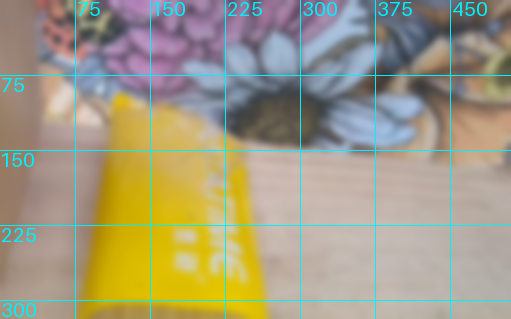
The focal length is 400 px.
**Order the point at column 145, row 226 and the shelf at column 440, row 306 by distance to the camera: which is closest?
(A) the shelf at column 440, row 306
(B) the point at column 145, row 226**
(B)

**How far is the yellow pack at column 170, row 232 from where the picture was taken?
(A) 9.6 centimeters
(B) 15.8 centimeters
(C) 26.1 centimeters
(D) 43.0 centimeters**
(B)

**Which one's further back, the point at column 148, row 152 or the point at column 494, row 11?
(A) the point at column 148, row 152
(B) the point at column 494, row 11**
(B)

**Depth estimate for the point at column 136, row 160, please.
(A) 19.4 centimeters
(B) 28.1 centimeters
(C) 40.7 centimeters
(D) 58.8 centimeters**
(A)

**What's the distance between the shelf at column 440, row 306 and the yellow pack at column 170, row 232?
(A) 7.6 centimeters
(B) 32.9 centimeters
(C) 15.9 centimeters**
(C)

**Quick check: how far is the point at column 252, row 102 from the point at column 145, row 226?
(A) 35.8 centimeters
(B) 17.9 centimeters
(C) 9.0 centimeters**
(A)

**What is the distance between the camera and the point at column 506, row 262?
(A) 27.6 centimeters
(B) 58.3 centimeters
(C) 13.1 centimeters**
(A)

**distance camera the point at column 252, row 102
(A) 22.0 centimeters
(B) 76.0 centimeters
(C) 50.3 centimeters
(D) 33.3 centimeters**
(C)

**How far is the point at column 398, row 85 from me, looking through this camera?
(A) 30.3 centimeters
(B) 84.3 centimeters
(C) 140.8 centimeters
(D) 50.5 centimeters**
(D)

